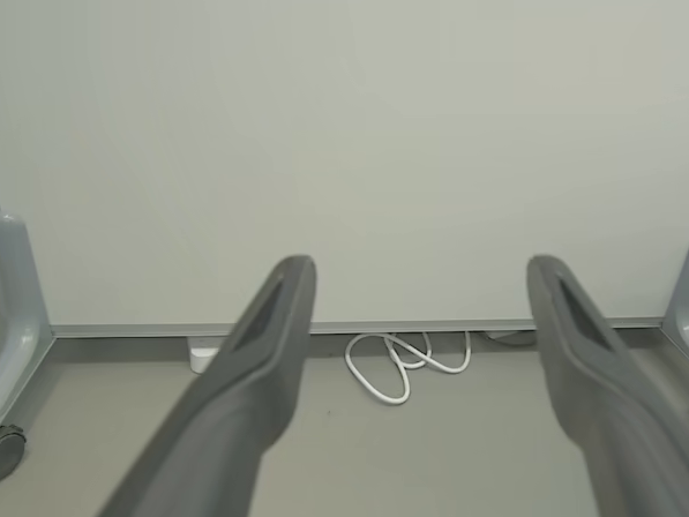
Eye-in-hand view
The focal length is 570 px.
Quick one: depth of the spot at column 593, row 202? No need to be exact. About 76 centimeters
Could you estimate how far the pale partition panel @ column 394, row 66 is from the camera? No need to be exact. About 66 centimeters
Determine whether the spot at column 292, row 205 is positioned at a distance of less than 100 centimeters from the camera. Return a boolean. True
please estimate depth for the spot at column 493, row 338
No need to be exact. About 93 centimeters
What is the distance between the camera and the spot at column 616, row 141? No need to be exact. About 71 centimeters
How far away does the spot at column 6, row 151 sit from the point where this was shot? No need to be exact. About 70 centimeters
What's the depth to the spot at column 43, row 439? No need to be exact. About 76 centimeters
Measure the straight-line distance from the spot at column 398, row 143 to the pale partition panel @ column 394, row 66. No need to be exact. About 10 centimeters
